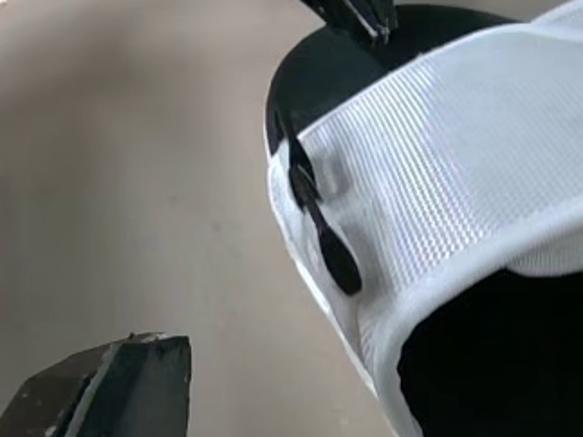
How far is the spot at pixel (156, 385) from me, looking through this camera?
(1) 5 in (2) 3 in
2
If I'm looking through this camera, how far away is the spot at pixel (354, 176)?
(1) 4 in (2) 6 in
2
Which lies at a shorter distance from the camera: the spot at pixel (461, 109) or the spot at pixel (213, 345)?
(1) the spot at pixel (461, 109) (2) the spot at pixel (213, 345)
1
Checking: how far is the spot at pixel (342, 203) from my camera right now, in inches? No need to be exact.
6 in.
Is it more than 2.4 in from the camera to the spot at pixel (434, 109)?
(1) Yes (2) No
1
